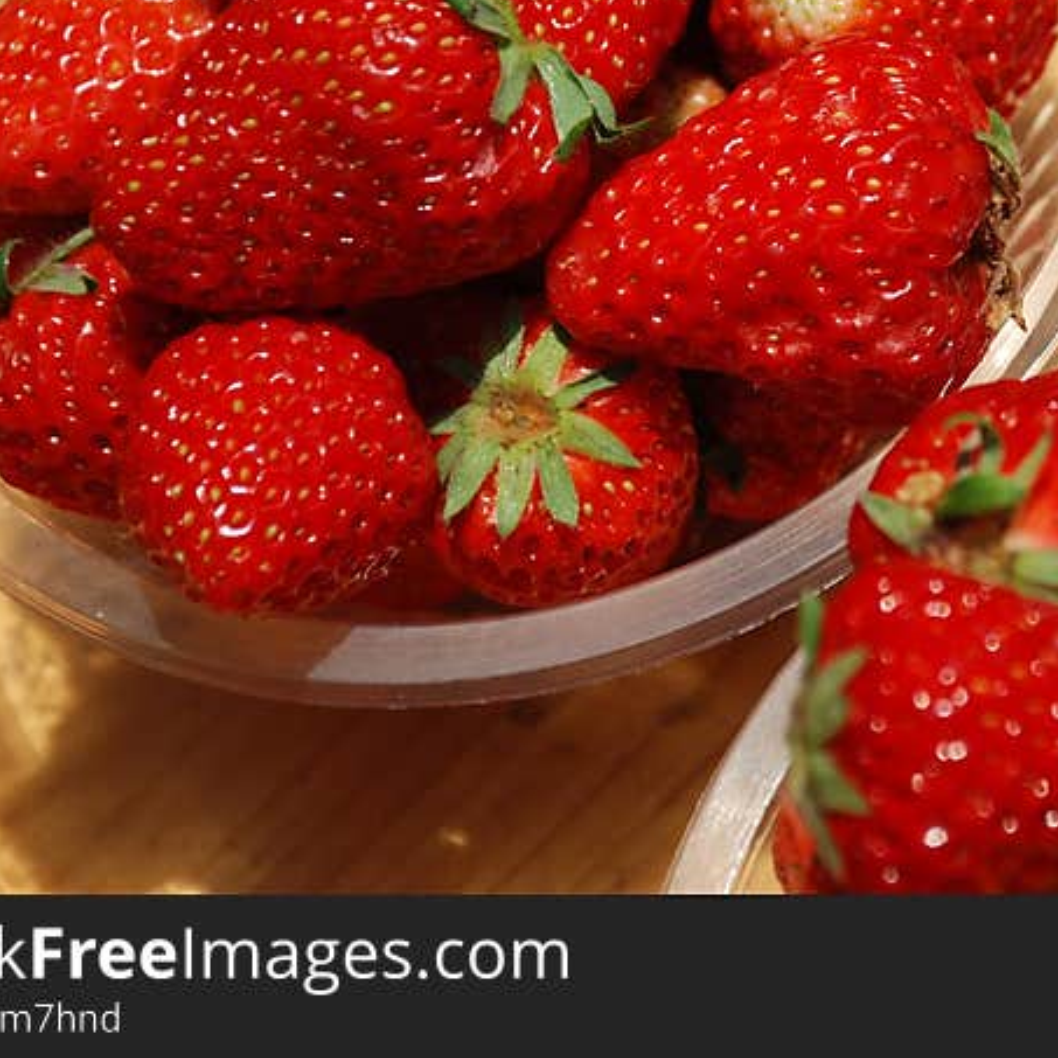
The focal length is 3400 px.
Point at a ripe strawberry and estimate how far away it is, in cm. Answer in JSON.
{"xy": [351, 134], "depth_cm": 33.0}
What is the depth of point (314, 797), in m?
0.389
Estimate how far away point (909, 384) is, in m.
0.338
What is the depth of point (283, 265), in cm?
34.0
